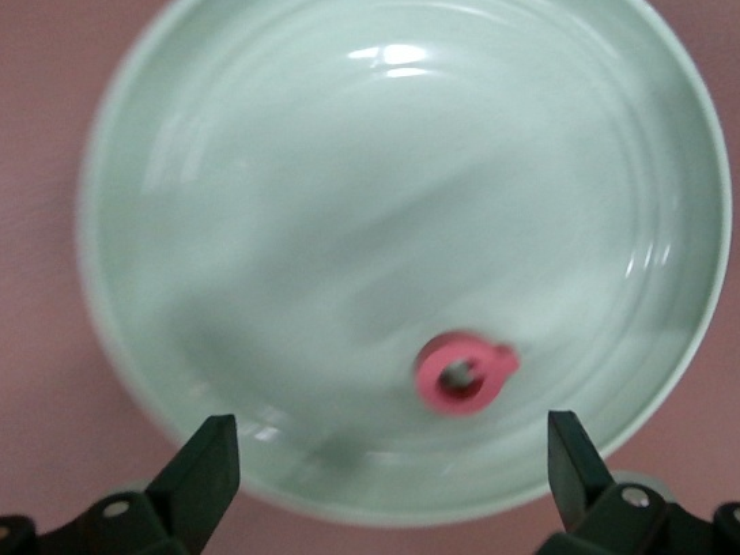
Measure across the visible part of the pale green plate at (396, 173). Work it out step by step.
True span ≈ 19.5 cm
Opposite edges: (78, 217), (731, 217)
Span in the image = 731 - 78 = 653 px
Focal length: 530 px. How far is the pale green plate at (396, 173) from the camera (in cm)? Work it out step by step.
Depth = focal length · true span / span in the image = 530 · 19.5 / 653 = 15.8 cm
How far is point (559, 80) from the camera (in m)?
0.167
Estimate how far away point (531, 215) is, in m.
0.182
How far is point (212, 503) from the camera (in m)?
0.130
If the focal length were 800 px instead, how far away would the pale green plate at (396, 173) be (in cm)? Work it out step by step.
Depth = focal length · true span / span in the image = 800 · 19.5 / 653 = 23.9 cm
